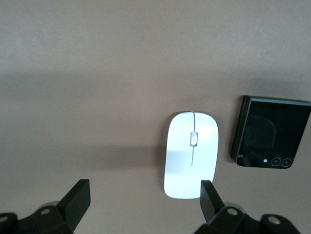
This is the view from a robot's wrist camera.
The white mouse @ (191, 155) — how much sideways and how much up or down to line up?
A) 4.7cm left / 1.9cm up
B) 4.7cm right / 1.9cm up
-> B)
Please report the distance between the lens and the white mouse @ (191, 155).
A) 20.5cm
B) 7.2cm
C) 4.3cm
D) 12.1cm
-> A)
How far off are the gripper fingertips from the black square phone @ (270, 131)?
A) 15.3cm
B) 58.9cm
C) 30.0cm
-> A)
